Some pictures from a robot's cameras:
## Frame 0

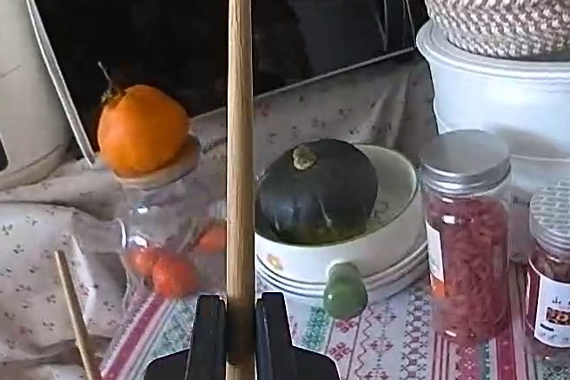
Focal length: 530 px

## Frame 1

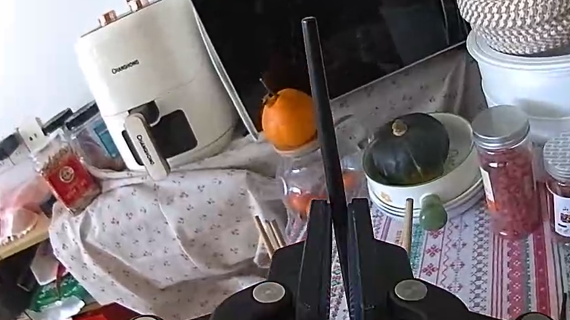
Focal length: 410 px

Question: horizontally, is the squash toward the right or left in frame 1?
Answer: right

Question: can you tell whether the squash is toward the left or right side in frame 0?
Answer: left

